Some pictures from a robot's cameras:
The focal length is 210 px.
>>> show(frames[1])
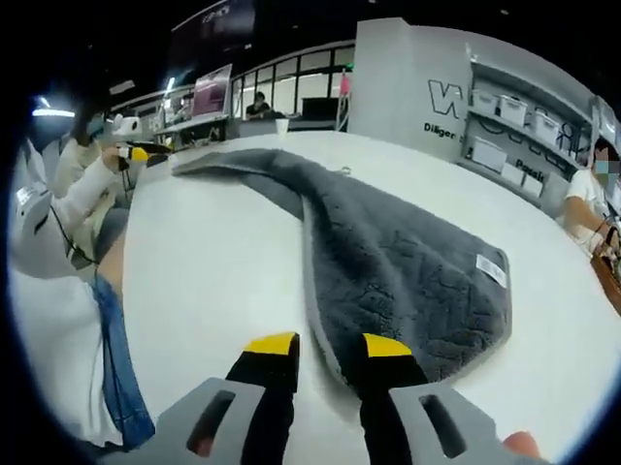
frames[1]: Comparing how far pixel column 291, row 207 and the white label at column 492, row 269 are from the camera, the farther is pixel column 291, row 207.
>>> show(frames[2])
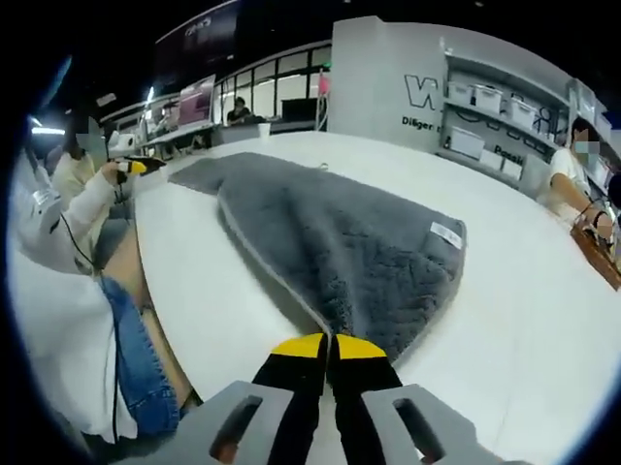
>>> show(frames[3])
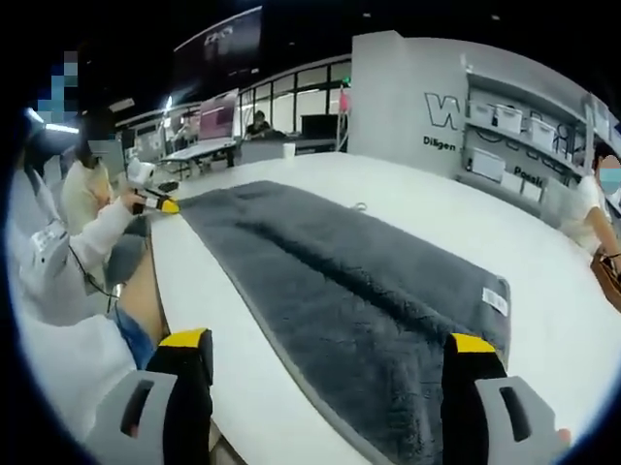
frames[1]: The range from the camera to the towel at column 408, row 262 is 18.0 cm.
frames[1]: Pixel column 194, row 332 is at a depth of 11.9 cm.
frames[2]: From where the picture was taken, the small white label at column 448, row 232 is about 25.9 cm away.
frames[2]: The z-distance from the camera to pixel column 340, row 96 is 248.9 cm.
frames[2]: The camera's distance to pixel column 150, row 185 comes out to 44.7 cm.
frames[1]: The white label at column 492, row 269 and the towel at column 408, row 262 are 12.7 cm apart.
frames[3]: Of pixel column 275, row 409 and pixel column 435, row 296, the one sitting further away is pixel column 435, row 296.
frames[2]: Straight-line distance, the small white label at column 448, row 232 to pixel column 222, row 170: 50.8 cm.
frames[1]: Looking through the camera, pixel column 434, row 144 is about 216.8 cm away.
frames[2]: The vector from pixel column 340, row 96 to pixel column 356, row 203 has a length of 301.9 cm.
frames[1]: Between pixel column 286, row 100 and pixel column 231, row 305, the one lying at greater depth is pixel column 286, row 100.
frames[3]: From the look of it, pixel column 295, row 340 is 18.4 cm from the camera.
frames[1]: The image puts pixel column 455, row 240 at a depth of 23.1 cm.
